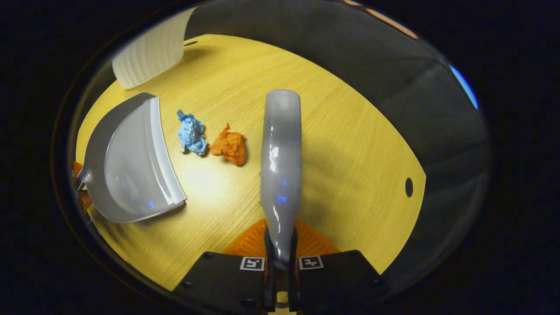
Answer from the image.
Operator: So how far is the blue wad at 191,133 from the orange wad at 230,147, in metres? Return JSON.
Robot: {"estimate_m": 0.053}
Operator: I'd like to know how much farther the orange wad at 230,147 is than the spot at pixel 209,253 from where the camera is. Measure in metres. Return JSON.
Robot: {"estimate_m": 0.069}
Operator: Depth-wise, the spot at pixel 257,115 or the blue wad at 191,133: which comes first? Return JSON.
Robot: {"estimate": "blue wad at 191,133"}
